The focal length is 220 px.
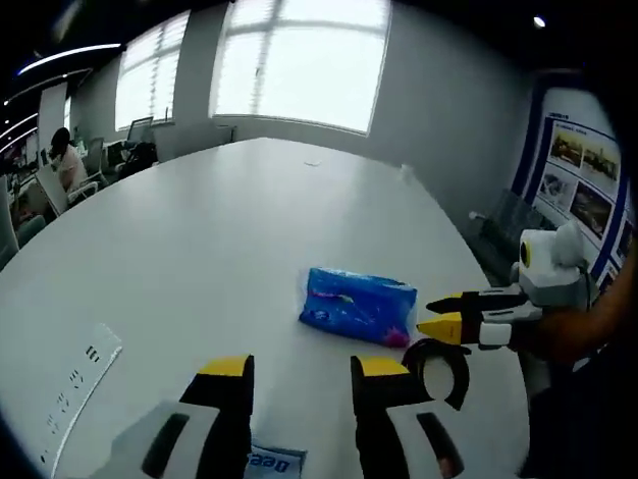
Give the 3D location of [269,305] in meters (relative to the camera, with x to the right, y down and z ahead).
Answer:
(-0.059, 0.078, 0.244)

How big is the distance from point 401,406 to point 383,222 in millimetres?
438

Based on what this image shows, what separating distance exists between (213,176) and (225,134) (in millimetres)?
1920

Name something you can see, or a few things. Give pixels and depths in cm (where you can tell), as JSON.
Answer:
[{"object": "blue tissue pack", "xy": [359, 305], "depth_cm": 23.0}, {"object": "white table", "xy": [220, 231], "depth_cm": 35.4}, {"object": "black tape roll", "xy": [436, 370], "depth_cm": 19.4}, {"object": "socket panel", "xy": [84, 378]}, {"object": "blue-and-white wipes packet", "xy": [274, 463]}]

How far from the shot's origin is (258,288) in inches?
10.34

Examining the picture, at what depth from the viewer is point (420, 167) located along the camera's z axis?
5.536ft

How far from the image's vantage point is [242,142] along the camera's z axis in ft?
3.590

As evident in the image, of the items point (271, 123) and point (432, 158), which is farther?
point (271, 123)

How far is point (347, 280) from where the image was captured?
0.245 m

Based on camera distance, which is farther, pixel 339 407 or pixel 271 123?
pixel 271 123

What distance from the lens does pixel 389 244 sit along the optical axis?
0.395m

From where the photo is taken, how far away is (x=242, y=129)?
201.5 cm

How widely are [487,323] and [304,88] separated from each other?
2.171 meters

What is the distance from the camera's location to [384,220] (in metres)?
0.476

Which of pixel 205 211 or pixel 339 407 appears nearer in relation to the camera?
pixel 339 407

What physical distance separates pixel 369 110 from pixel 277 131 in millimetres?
911

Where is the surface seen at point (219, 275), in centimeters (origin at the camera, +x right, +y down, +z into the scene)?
(-13.6, 4.8, 27.0)

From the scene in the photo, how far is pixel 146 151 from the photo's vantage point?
1.587 metres
